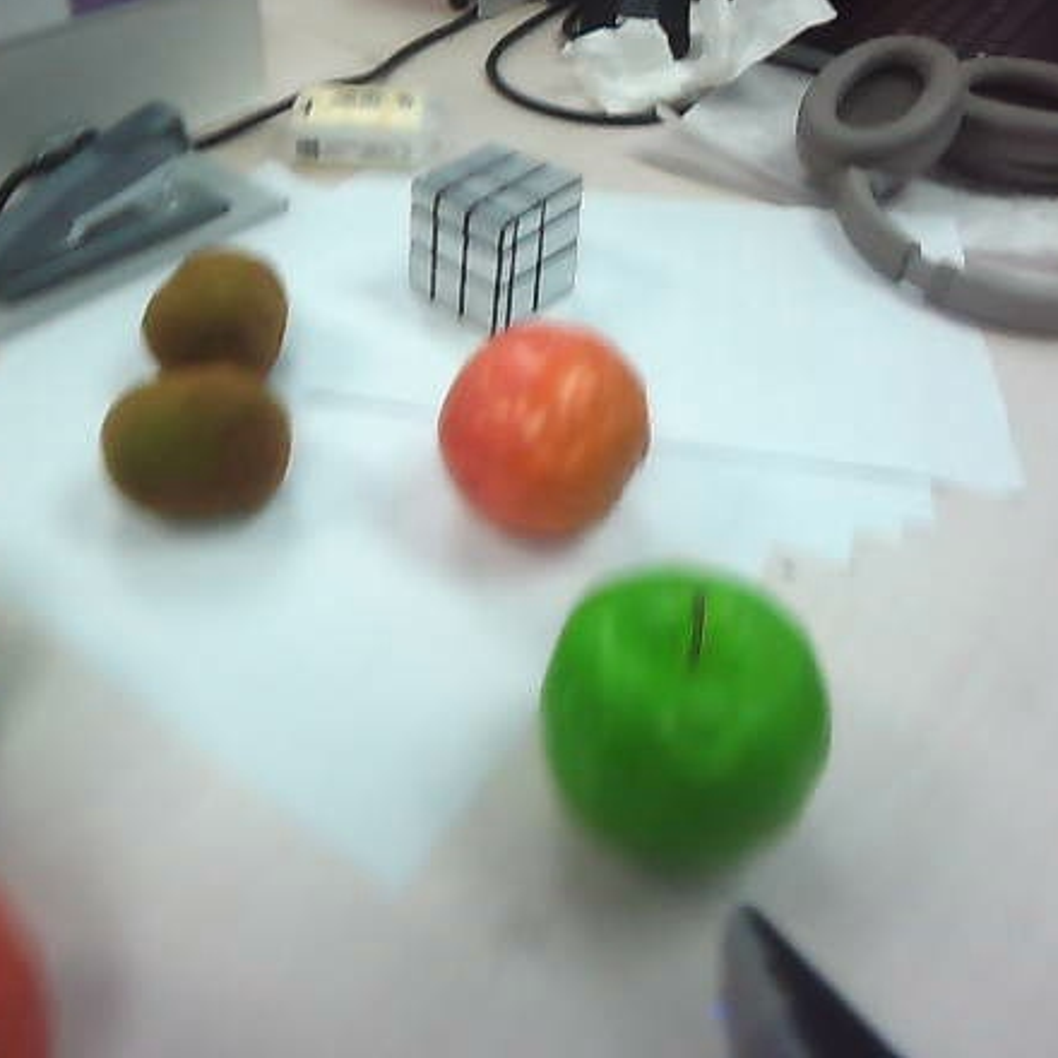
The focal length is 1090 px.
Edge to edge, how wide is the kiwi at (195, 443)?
Approximately 6.7 cm
